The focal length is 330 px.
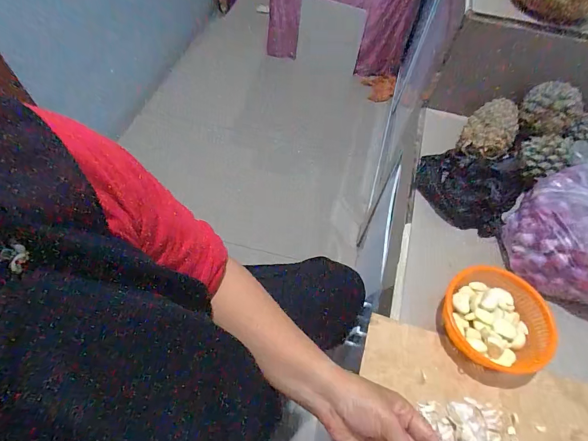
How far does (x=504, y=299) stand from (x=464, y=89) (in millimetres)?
452

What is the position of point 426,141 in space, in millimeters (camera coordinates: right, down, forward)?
(327, -195, 826)

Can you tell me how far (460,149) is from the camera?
0.60 meters

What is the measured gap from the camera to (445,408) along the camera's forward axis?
41.1 centimetres

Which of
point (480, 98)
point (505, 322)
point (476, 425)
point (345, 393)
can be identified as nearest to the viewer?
point (345, 393)

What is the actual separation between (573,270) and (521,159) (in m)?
0.21

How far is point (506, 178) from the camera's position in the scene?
56.9 centimetres

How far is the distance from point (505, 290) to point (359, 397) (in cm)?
28.5

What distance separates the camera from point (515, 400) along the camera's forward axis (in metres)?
0.42

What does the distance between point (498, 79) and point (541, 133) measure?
0.495 feet

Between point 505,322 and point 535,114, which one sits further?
point 535,114

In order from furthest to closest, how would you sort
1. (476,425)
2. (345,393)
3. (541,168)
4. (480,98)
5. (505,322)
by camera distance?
(480,98) > (541,168) > (505,322) > (476,425) > (345,393)

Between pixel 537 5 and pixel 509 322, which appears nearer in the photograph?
pixel 509 322

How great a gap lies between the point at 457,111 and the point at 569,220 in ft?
1.22

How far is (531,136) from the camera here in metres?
0.58

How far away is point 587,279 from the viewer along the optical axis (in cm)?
44.8

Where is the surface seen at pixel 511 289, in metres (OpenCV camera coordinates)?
(0.310, 0.098, 0.476)

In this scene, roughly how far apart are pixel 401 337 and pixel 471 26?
0.55 metres

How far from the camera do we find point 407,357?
1.459ft

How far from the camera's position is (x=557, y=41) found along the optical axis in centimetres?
58.2

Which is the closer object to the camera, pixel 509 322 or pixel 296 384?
pixel 296 384

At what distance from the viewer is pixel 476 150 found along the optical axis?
588 mm

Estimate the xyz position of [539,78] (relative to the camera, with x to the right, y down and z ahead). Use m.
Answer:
(0.463, -0.268, 0.632)
